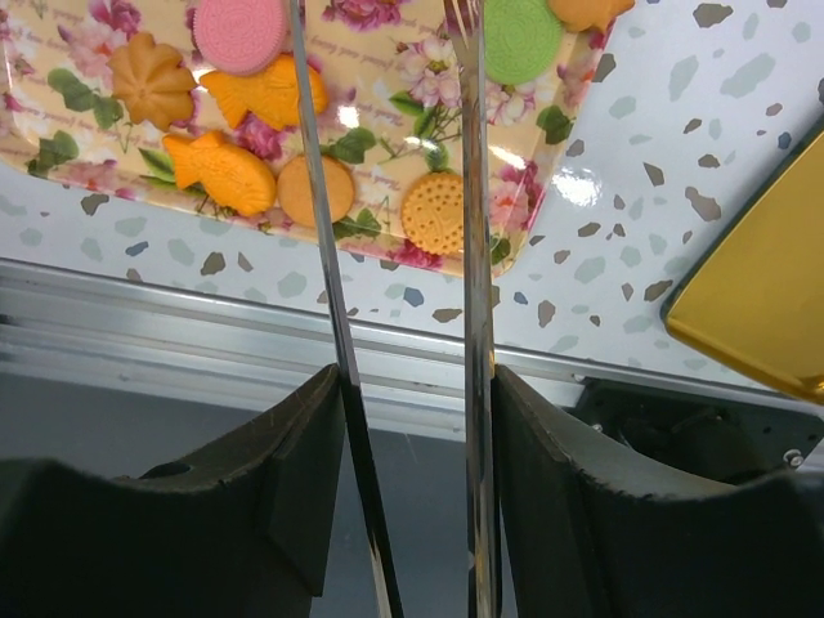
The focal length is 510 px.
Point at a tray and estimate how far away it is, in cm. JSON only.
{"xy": [384, 58], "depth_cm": 25.3}
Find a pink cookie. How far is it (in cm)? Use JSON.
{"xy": [238, 32], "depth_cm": 23.2}
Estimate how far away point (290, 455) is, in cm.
8.5
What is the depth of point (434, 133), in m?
0.274
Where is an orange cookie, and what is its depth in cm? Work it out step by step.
Position in the image: (433, 202)
Opposite edges: (432, 174), (432, 252)
Size in pixels = 252 - 174 = 78 px
Actual size ~ 4.6 cm
Depth = focal length * actual size / size in pixels = 510 * 4.6 / 78 = 30.1 cm
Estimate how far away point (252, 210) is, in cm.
27.7
